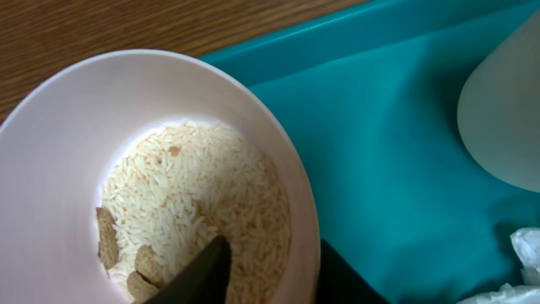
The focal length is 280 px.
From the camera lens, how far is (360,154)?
11.6cm

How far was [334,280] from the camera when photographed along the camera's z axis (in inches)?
2.57

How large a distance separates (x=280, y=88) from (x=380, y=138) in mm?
49

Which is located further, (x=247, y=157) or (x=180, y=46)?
(x=180, y=46)

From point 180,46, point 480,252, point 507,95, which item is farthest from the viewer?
point 180,46

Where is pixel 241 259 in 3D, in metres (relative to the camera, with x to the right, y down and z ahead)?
(-0.012, 0.044, 0.112)

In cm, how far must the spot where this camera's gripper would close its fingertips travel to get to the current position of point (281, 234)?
1.4

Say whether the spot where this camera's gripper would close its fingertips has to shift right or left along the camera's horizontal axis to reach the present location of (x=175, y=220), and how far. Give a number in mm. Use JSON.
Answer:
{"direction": "left", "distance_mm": 40}

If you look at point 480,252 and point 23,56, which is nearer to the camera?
point 480,252

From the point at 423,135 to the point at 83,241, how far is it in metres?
0.15

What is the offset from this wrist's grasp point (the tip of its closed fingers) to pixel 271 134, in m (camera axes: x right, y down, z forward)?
(0.001, -0.040, 0.001)

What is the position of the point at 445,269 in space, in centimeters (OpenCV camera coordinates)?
(6.9, 4.6, 10.7)

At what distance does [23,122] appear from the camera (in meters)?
0.09

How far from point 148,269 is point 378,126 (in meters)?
0.12

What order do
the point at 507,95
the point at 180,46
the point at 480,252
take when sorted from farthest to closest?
the point at 180,46
the point at 480,252
the point at 507,95

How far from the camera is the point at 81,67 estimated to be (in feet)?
0.30

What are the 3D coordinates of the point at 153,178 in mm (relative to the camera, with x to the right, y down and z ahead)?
(-51, 11, 120)

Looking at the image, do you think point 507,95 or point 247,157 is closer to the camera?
point 507,95

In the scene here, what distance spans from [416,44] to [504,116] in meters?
0.05

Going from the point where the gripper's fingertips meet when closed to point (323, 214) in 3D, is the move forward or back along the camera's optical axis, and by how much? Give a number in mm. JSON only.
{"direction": "forward", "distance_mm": 22}

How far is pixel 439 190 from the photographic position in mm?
110

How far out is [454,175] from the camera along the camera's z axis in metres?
0.11

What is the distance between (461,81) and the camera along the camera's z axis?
0.366ft

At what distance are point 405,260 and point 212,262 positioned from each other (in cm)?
8.1

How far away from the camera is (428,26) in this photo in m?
0.11

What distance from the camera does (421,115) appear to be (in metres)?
0.11

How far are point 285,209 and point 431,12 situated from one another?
3.88 inches
